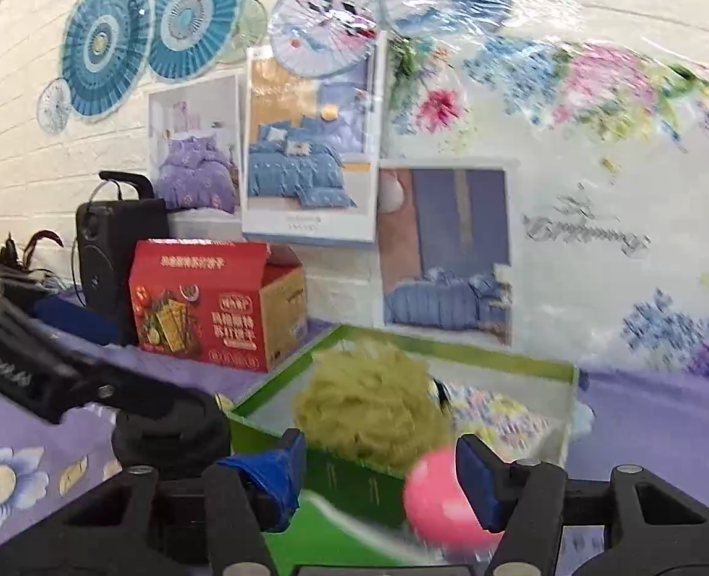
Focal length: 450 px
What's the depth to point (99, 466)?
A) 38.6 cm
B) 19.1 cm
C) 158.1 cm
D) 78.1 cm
A
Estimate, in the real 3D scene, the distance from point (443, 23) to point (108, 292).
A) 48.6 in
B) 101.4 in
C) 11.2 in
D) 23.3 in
D
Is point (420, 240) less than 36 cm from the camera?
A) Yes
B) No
B
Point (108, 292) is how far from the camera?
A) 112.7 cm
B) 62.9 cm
B
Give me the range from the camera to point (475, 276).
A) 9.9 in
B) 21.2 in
B
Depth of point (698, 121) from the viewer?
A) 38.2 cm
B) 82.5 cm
A
